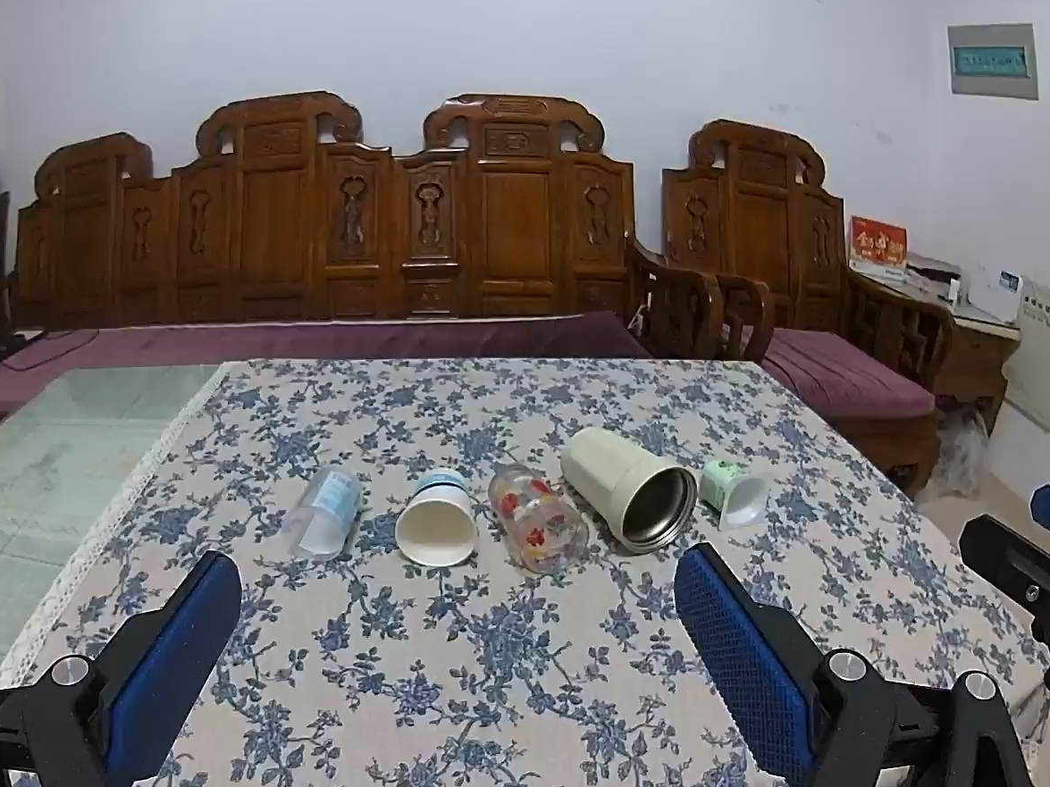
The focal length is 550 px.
Operator: To list the white paper cup seen at x=436, y=527 ahead of the small green-and-white cup seen at x=735, y=491 when naming things across the image from one edge to the other, which edge, right or left, do you begin at? Return JSON.
Robot: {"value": "left"}
Operator: If an outpainting tool extended the scene outward past the white paper cup seen at x=436, y=527, away from the cream steel tumbler seen at x=631, y=489, which border would grow, right or left? Return JSON.
Robot: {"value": "left"}
